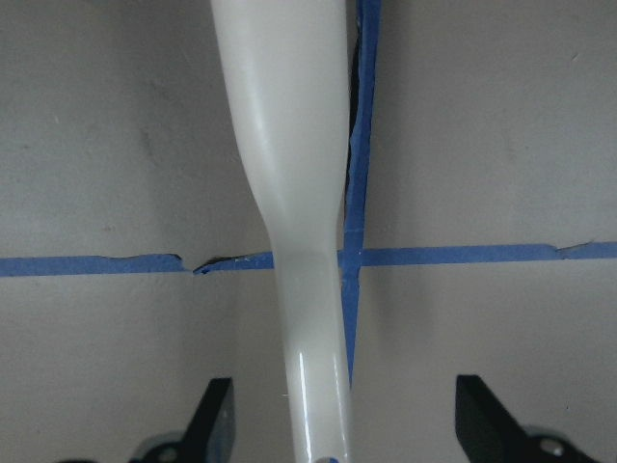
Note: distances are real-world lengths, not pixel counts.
What is the distance between the spot at (374,267) and the spot at (258,412), measured point to point? Round it. -> 0.12m
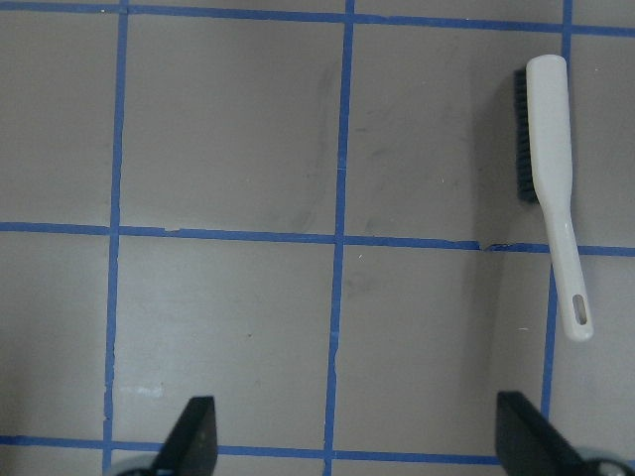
What is the distance between the spot at (336,101) and the spot at (93,307), measured point to point? Round it. -> 0.35m
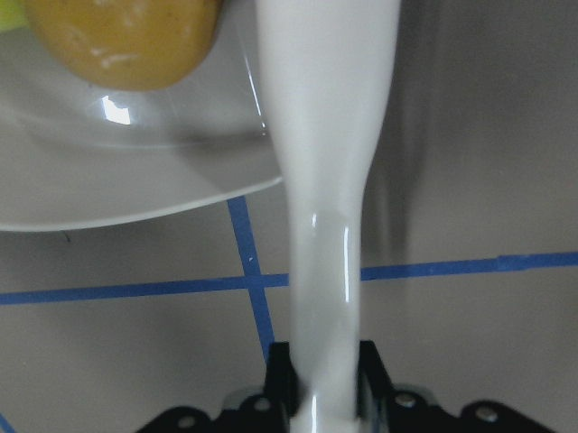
What is the distance between the spot at (520,179) and the spot at (369,133), measured point to point? Round it. -> 0.11m
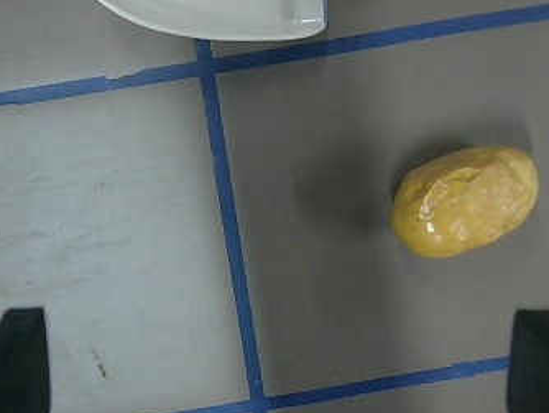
What is the distance between the spot at (96,201) and the spot at (405,198), measured point to point? Round it. -> 0.20m
